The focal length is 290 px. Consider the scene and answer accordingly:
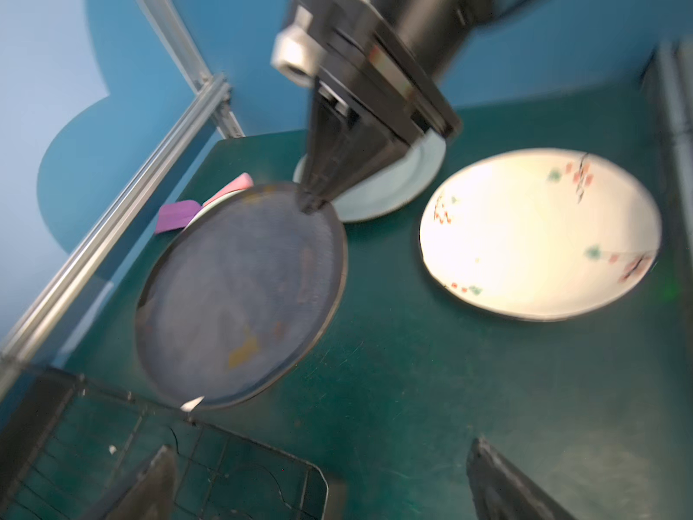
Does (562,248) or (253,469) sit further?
(562,248)

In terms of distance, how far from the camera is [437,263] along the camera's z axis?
32.4 cm

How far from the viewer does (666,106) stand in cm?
38.5

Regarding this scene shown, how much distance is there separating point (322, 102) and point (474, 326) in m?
0.230

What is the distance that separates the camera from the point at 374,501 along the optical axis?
0.228 meters

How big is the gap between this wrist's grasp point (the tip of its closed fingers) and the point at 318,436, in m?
0.203

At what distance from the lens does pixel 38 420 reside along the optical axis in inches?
12.26

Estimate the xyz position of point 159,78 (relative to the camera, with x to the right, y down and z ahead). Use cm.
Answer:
(-36.1, -32.2, 55.9)

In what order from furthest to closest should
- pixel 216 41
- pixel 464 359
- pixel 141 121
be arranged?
pixel 216 41 → pixel 141 121 → pixel 464 359

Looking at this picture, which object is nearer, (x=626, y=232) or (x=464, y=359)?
(x=464, y=359)

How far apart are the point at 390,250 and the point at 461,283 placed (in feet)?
0.306

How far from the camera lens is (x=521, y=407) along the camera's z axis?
0.245 metres

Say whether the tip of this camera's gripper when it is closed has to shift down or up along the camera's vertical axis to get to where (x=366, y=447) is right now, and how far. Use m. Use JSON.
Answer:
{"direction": "down", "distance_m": 0.098}

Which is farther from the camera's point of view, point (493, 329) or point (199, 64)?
point (199, 64)

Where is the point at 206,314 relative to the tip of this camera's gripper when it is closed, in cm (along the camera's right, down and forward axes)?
(-9.5, -2.1, 11.5)

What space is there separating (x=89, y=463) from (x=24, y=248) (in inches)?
11.53

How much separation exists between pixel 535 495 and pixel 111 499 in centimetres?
10.4

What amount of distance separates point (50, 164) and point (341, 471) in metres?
0.556

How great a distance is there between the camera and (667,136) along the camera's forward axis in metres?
0.358

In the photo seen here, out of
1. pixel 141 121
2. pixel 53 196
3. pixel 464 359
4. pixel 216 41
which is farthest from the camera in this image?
pixel 216 41

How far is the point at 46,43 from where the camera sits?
1.350 ft

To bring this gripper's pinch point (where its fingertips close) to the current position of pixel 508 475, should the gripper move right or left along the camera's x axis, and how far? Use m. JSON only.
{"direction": "right", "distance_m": 0.052}

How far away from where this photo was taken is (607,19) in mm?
423

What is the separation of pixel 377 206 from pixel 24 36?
1.746 ft

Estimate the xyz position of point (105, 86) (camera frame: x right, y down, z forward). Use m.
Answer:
(-0.405, -0.270, 0.478)

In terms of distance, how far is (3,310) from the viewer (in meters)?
0.352

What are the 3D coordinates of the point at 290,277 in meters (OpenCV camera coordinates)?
(-0.038, 0.012, 0.192)
